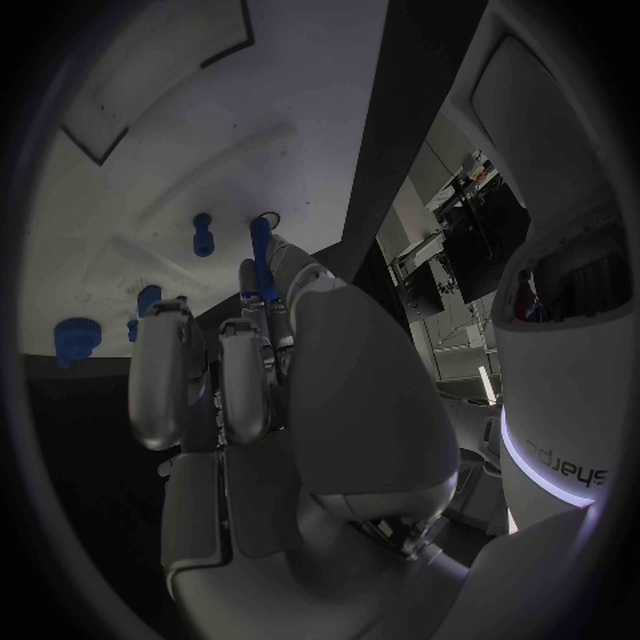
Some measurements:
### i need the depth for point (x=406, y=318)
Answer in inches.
The camera is 50.1 in from point (x=406, y=318).

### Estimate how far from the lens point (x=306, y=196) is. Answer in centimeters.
13.5 cm.

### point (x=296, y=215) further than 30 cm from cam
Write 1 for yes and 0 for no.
0

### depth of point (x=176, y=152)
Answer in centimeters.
Somewhere near 5.8 cm.

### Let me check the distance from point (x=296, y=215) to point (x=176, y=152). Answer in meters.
Approximately 0.105 m.

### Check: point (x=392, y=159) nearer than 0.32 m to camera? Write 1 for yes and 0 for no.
1

